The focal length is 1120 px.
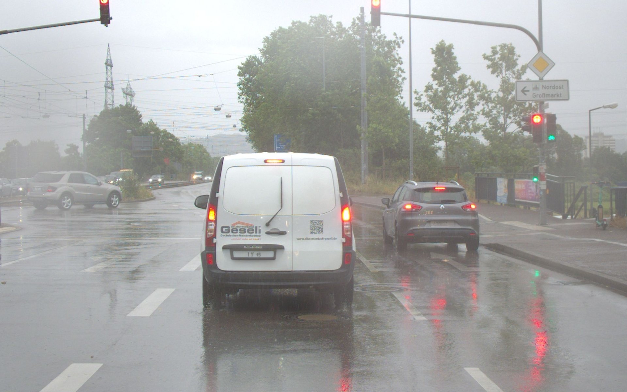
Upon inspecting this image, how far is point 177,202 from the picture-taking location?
12.3m

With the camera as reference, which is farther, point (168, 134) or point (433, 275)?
point (433, 275)

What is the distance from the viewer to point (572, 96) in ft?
105

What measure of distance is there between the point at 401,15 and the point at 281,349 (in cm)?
2312

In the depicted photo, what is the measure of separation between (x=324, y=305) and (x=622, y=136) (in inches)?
839

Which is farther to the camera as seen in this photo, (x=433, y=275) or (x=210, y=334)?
(x=433, y=275)

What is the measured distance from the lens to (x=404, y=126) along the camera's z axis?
72.4 meters

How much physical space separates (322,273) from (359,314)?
606 millimetres

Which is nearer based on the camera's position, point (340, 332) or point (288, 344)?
point (288, 344)

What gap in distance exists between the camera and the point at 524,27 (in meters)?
31.9

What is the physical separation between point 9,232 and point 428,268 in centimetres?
1363

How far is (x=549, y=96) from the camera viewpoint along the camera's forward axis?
1255 inches

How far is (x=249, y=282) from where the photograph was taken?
481 inches

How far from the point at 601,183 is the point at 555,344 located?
18.7 ft

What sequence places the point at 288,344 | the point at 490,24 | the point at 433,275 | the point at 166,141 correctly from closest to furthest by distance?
the point at 288,344, the point at 166,141, the point at 433,275, the point at 490,24

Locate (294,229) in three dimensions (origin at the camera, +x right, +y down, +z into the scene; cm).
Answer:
(-19, 41, 1228)

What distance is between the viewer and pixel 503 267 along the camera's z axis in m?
32.1

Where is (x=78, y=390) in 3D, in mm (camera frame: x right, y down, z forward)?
(-1657, 1402, 7959)

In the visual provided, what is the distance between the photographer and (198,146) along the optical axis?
12290 mm

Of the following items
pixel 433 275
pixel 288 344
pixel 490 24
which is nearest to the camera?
pixel 288 344

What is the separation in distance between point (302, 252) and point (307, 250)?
57 mm

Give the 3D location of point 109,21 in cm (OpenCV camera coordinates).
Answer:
(-571, -479, 3168)

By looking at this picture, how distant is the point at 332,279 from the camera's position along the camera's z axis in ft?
40.5
